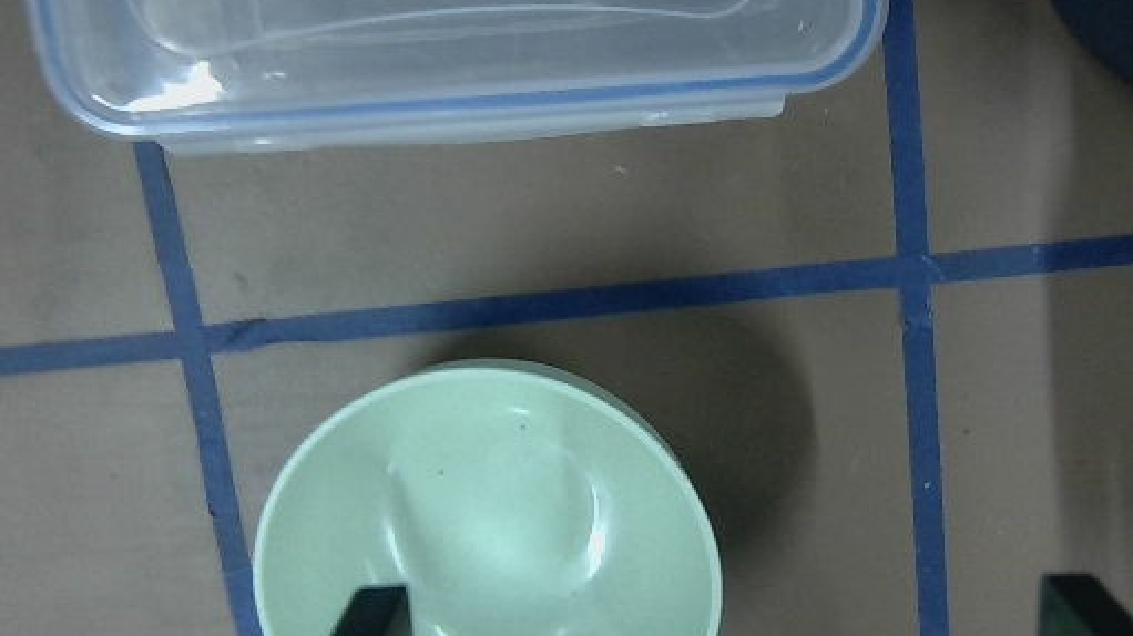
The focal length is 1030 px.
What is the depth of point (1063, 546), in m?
0.343
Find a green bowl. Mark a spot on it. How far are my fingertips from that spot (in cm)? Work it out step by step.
Where the fingertips would meet: at (718, 603), depth ≈ 16.0 cm
Green bowl: at (542, 530), depth ≈ 34.6 cm
Forward = object depth − fingertip depth = 34.6 − 16.0 = 18.6 cm
Right of the fingertips ≈ -4.6 cm
Down from the fingertips ≈ 4.2 cm
Total distance = √(forward² + right² + down²) = √(18.6² + (-4.6)² + 4.2²) = 19.6 cm
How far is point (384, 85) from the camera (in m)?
0.244
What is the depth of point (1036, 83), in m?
0.313
